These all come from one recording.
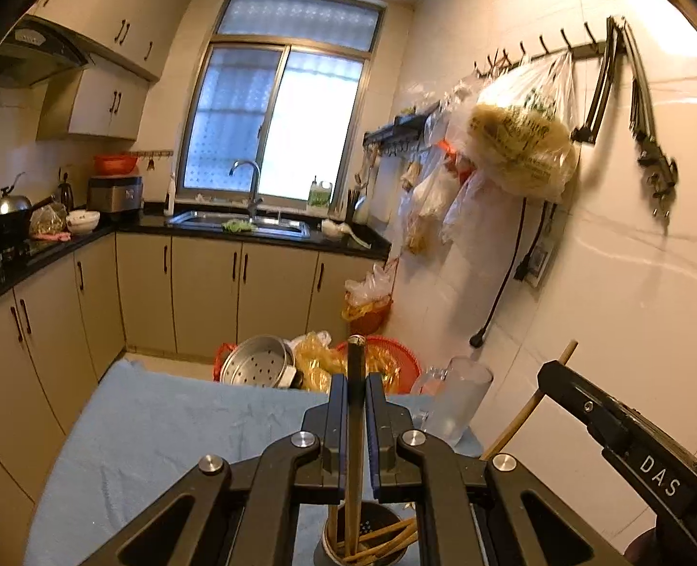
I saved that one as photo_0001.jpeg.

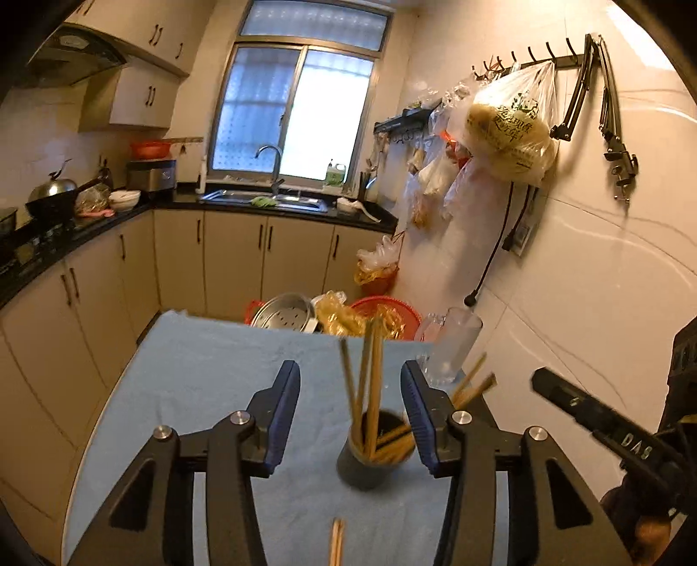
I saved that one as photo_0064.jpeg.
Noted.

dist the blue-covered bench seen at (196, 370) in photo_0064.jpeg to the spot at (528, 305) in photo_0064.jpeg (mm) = 717
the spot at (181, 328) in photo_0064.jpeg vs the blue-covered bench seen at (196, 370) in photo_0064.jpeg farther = spot at (181, 328) in photo_0064.jpeg
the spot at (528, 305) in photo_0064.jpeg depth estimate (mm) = 531
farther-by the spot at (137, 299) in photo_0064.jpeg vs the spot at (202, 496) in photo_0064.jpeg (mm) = 948
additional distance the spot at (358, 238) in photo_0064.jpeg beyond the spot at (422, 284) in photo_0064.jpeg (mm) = 363
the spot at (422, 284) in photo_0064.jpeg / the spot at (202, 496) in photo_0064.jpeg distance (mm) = 1043
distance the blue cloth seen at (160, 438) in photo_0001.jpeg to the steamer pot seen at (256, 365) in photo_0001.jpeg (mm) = 529
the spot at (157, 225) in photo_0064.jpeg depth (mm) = 1221
